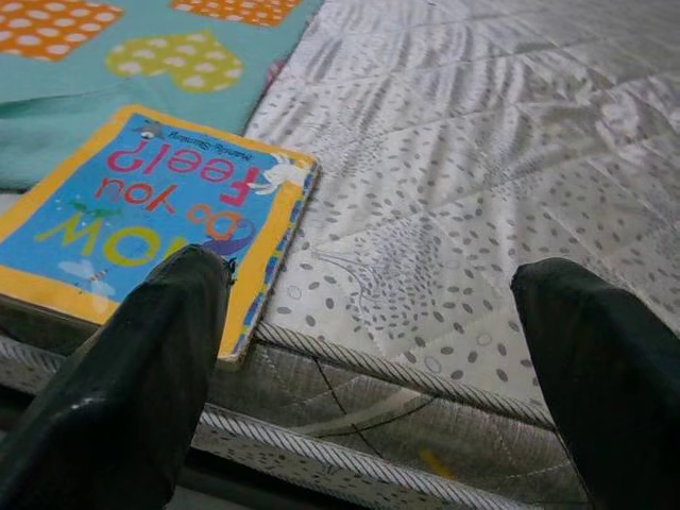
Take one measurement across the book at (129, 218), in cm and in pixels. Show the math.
Real span ≈ 17.0 cm
Edges: (30, 190), (282, 262)
Apparent span = √((282 − 30)² + (262 − 190)²) = 262 px
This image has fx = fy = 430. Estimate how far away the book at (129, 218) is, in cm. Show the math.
Depth = focal length × real span ÷ apparent span = 430 × 17.0 ÷ 262 = 27.9 cm
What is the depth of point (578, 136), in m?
0.45
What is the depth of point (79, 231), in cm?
26.7
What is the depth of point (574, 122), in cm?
47.2
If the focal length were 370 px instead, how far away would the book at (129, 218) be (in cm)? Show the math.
Depth = focal length × real span ÷ apparent span = 370 × 17.0 ÷ 262 = 24.0 cm
